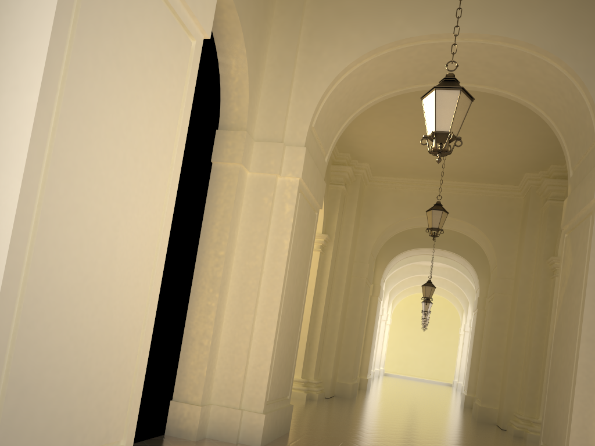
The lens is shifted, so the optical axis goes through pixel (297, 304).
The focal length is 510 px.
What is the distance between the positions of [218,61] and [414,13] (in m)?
2.66

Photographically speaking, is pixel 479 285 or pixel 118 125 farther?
pixel 479 285

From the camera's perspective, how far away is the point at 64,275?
2714 mm

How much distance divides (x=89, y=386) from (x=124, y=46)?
6.57ft

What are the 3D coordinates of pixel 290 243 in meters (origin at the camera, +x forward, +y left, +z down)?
(6.80, 0.10, -0.81)

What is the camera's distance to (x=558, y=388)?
6.45 m

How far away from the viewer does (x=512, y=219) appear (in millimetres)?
14243

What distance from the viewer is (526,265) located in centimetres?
1307

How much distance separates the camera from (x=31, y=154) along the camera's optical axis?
2393 millimetres

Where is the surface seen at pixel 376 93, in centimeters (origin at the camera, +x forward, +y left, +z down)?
(785, -122, -325)

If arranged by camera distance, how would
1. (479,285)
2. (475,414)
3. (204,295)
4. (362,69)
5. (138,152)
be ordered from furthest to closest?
(479,285) → (475,414) → (362,69) → (204,295) → (138,152)

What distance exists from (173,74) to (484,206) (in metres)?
12.6

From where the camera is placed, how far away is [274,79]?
22.8ft

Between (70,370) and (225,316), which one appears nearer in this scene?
(70,370)

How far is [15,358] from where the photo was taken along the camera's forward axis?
246 cm

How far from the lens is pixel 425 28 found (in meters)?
6.64

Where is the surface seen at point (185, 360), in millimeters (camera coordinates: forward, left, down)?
(6497, 1428, 718)

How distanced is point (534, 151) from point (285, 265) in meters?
8.17

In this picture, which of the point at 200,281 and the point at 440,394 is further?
the point at 440,394

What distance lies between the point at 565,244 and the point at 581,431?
8.93 ft

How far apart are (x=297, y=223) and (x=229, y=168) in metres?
1.17

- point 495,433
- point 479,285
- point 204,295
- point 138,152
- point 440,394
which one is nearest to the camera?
point 138,152

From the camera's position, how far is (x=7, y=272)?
2346 mm
